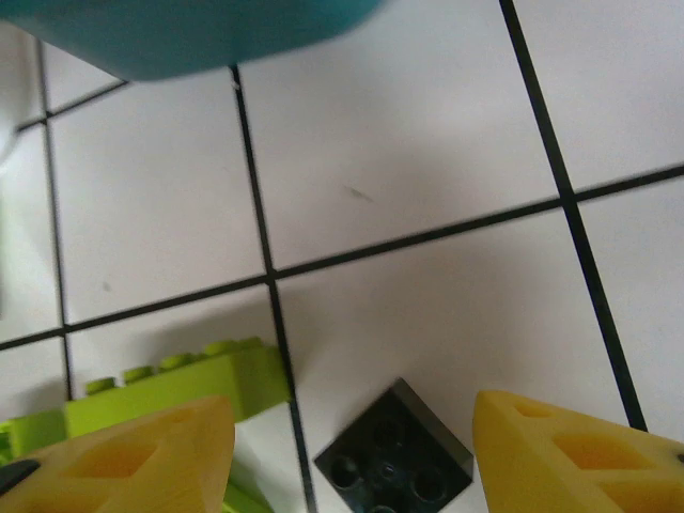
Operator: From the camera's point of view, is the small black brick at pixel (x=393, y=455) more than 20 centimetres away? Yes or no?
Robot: No.
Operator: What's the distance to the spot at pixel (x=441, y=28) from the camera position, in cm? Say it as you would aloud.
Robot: Fourteen centimetres.
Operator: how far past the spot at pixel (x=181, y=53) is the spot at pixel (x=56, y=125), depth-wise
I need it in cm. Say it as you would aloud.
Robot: Five centimetres.
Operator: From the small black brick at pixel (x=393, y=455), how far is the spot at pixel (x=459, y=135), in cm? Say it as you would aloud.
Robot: Ten centimetres.
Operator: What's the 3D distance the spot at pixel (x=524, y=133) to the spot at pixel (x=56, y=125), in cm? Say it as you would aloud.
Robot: Twenty centimetres.
